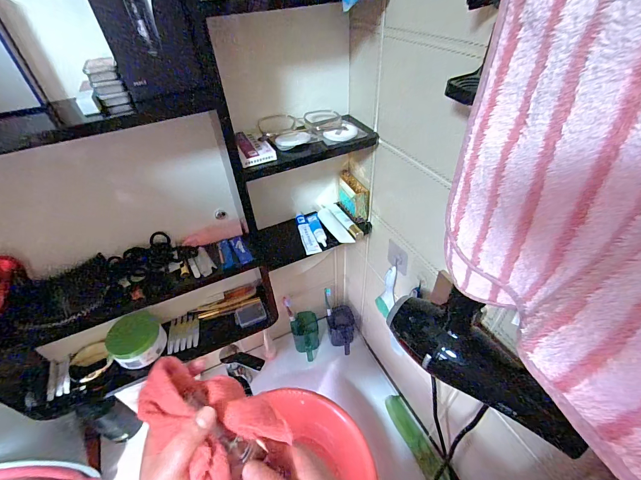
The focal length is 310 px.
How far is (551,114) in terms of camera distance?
0.180m

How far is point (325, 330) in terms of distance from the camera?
92.5cm

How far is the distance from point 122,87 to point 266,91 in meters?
0.263

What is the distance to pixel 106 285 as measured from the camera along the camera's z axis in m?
0.505

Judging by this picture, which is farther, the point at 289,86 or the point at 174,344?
the point at 174,344

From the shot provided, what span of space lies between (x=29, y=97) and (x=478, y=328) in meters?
0.588

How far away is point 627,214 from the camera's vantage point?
174 millimetres

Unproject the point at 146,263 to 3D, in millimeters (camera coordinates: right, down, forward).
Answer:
(-296, 40, 528)

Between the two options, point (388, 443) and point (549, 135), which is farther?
point (388, 443)

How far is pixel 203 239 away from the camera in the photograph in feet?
1.888

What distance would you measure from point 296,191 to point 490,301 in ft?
1.508

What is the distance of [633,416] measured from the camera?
15.7cm

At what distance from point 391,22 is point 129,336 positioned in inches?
28.09

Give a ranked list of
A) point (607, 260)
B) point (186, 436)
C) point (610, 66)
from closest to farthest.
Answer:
1. point (610, 66)
2. point (607, 260)
3. point (186, 436)

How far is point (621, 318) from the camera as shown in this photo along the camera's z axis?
0.153m

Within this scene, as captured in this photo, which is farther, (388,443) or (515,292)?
(388,443)

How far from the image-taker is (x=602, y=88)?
0.155 metres

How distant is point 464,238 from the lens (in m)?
0.285

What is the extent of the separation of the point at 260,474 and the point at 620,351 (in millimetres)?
283

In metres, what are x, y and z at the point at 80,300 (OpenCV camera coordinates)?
(-0.379, 0.096, 0.490)

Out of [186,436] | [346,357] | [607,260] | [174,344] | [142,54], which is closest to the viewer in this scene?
[607,260]

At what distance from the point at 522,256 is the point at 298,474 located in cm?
28.2

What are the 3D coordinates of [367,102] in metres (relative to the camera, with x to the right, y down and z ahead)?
(0.079, -0.229, 0.519)
